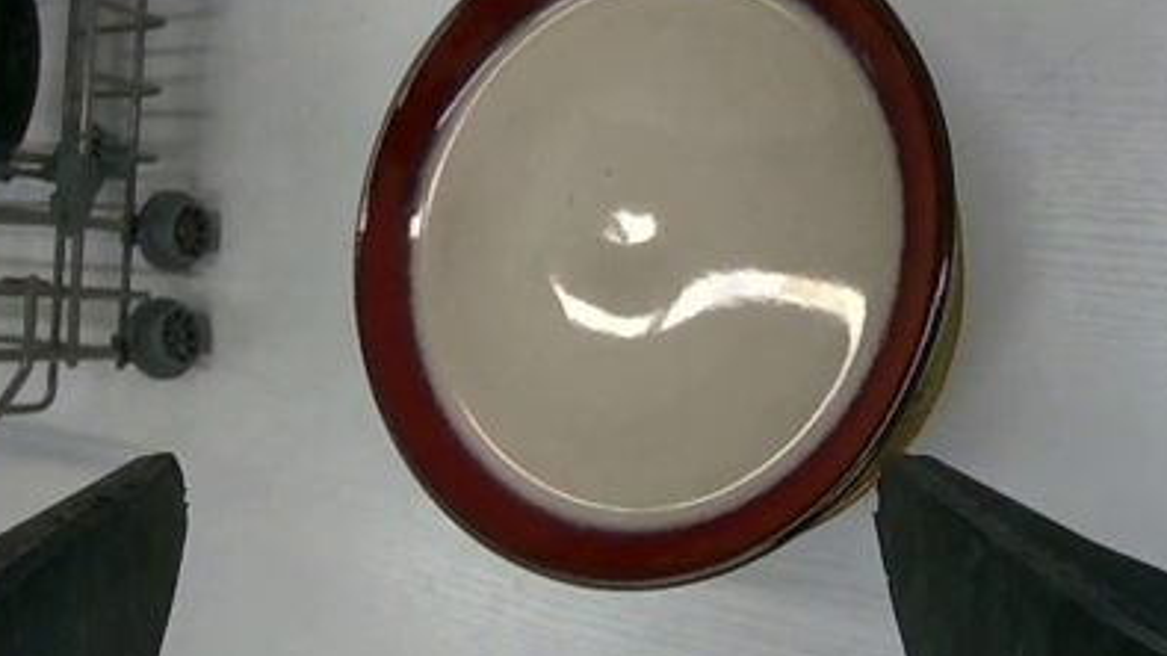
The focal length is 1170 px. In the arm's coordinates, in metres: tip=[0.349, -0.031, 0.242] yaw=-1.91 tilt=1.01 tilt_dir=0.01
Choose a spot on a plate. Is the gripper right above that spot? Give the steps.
Plate: pixel (660, 234)
Going straight down, the gripper lands at: (853, 438)
Offset right in the image ≈ -0.060 m
Offset up in the image ≈ 0.059 m
Image right, in the arm's axes = (cos(yaw), sin(yaw)) = (cos(-1.91), sin(-1.91)) = (-0.333, -0.943)
Image up, in the arm's axes = (-sin(yaw), cos(yaw)) = (0.943, -0.333)
Move = offset right × image right + offset up × image up = -0.060 × (-0.333, -0.943) + 0.059 × (0.943, -0.333) = (0.076, 0.037) m
Target = tip + move = (0.349, -0.031) + (0.076, 0.037) = (0.425, 0.006) m
Length of the move = √(0.076² + 0.037²) = 0.085 m
Lined up (within 0.02 m)? 0.085 ≥ 0.02, so no
